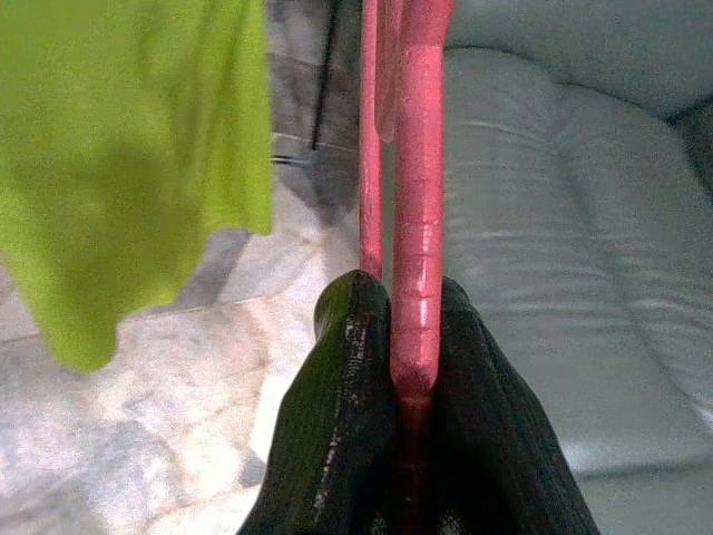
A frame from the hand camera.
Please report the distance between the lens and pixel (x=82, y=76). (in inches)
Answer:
12.7in.
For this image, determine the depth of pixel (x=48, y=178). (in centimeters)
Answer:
34.2cm.
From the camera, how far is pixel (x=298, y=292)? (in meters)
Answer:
0.874m.
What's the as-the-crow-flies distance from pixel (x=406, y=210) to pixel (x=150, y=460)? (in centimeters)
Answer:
74.8cm.
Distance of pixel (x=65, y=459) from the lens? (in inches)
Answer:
25.4in.
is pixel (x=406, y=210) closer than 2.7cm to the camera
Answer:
No.
